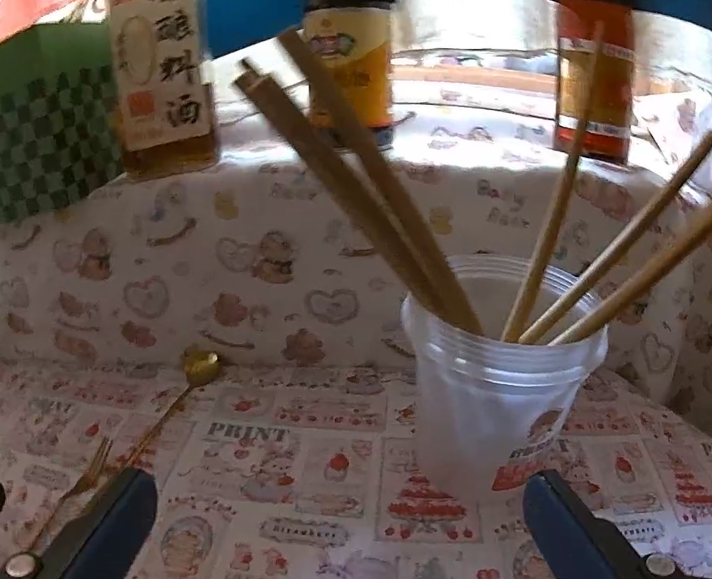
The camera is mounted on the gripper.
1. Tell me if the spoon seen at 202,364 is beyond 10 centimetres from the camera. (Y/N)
Y.
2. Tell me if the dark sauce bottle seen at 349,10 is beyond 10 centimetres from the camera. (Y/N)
Y.
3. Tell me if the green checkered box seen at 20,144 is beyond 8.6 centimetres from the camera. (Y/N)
Y.
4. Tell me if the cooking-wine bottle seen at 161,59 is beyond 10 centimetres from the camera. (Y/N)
Y.
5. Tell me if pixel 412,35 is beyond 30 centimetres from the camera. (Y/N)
N.
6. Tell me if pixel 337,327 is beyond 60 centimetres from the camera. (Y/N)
N.
